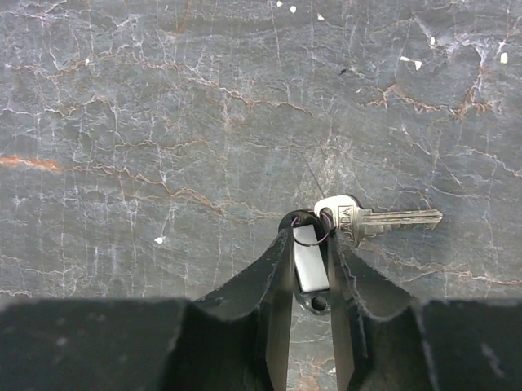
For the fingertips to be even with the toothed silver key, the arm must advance 0.5 cm.
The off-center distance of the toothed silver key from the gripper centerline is 2.1 cm to the right.
